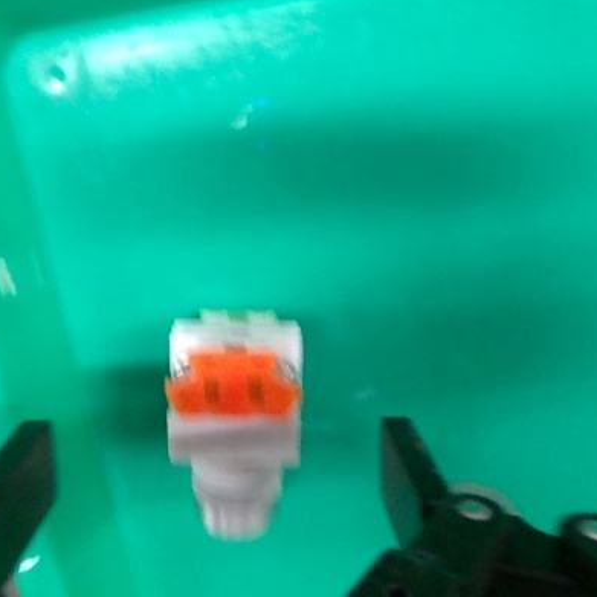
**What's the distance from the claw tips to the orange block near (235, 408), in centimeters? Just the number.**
1.7

